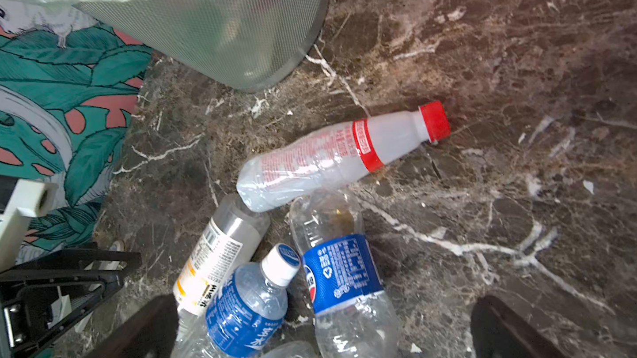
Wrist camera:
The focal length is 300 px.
Suppose a haze effect is added that grows stronger toward the bottom of the picture; which of the red-capped bottle at (338, 152) or the blue-labelled bottle at (342, 281) looks hazier? The blue-labelled bottle
Sorting by position in the frame with the lowest in the image listed first, which of the blue-labelled bottle at (342, 281) or the red-capped bottle at (338, 152) comes first? The blue-labelled bottle
